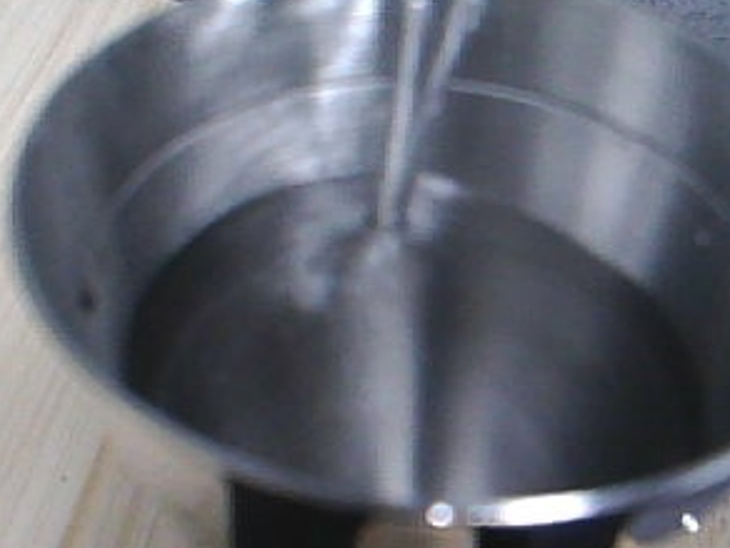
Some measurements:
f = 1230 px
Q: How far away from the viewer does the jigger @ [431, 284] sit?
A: 12.4 centimeters
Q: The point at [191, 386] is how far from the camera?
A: 11.6 centimeters
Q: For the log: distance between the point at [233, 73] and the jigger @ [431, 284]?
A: 2.8 centimeters
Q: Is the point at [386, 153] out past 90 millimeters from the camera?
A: yes
